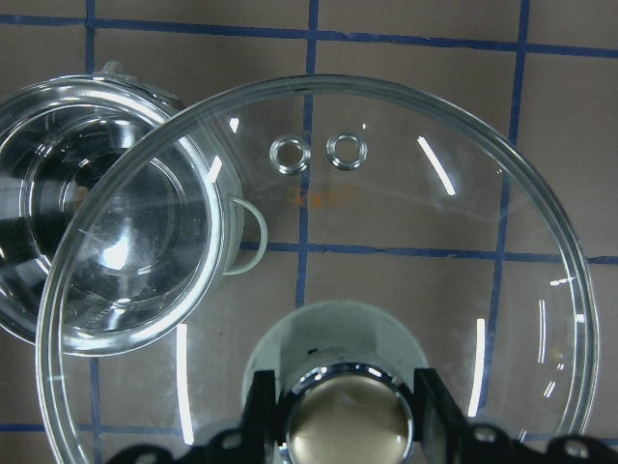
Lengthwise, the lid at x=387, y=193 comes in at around 24 cm.
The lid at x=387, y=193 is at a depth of 52 cm.
